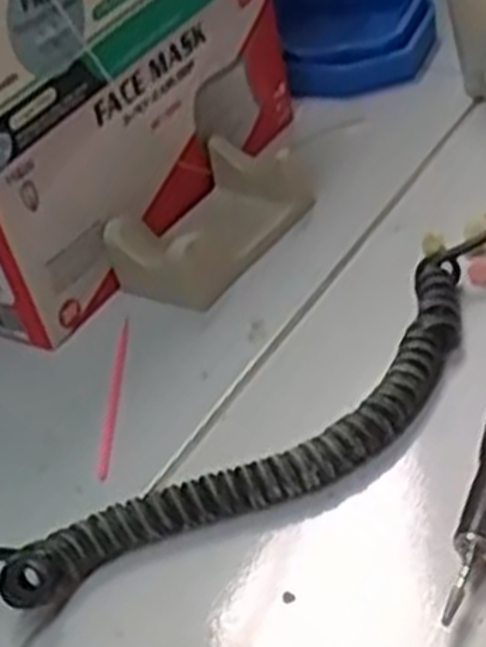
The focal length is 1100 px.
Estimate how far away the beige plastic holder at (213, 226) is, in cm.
49.6
